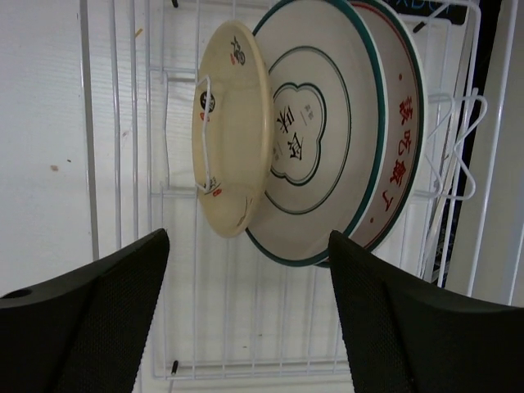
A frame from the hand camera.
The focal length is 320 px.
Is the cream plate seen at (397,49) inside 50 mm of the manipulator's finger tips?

no

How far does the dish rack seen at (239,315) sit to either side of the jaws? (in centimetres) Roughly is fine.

2 cm to the left

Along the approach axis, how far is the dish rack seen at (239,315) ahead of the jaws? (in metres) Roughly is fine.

0.04 m

